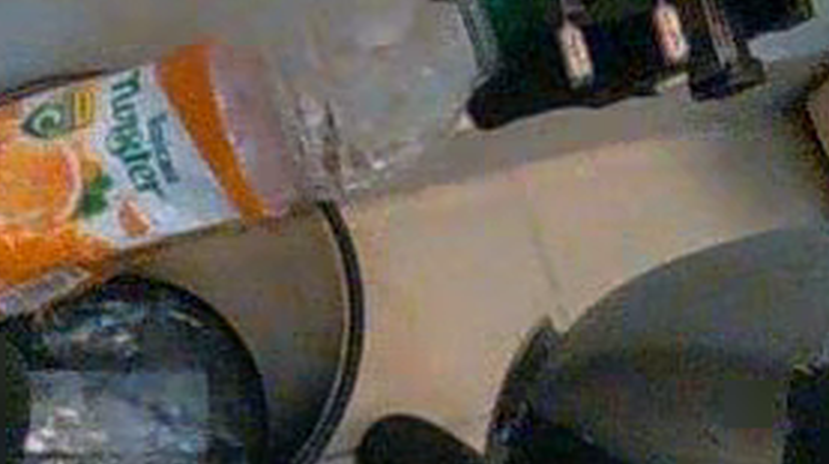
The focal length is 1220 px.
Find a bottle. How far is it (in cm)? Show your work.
Location: (49, 187)
Edges: (159, 65), (217, 225)
Size in the image = √((217 - 159)² + (225 - 65)²) = 170 px
Actual size ≈ 4.9 cm
Depth = focal length × actual size / size in the image = 1220 × 4.9 / 170 = 35.2 cm
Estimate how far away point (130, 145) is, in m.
0.346
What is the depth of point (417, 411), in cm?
79.8
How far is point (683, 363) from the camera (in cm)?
40.2
